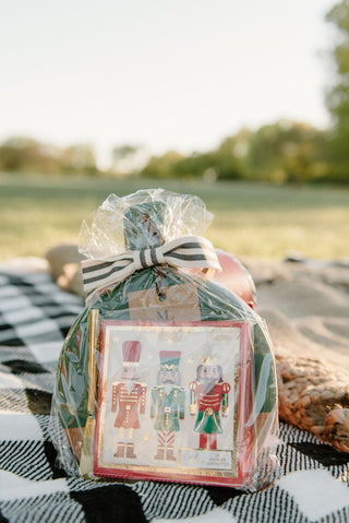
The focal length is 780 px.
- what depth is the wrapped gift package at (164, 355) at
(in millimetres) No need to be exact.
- Looks like 626 mm.
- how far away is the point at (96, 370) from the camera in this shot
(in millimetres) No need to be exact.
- Roughly 637 mm.
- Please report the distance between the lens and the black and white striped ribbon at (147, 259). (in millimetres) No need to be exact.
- 657 mm from the camera.
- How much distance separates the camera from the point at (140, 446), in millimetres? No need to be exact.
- Somewhere near 614 mm.
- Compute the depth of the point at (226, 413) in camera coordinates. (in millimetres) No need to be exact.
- About 614 mm from the camera.
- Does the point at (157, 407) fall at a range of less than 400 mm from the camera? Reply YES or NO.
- NO
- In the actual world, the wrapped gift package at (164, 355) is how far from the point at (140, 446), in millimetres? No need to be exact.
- Around 73 mm.
